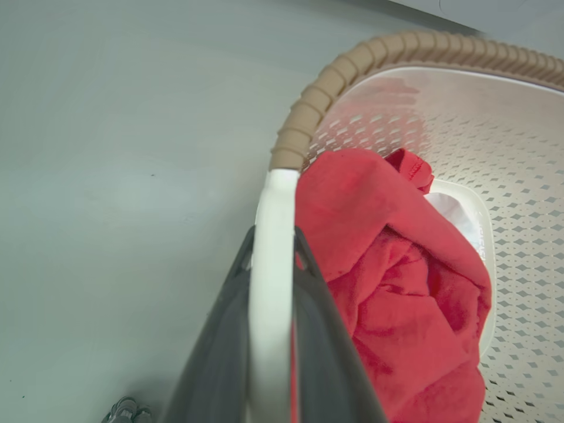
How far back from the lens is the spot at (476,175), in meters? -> That's 0.266 meters.
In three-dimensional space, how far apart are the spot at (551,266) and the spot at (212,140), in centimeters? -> I get 35.5 centimeters.
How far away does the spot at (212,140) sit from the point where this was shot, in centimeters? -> The spot at (212,140) sits about 33.2 centimeters away.
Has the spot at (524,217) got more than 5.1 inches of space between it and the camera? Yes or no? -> Yes.
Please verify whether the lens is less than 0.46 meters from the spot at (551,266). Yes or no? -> Yes.
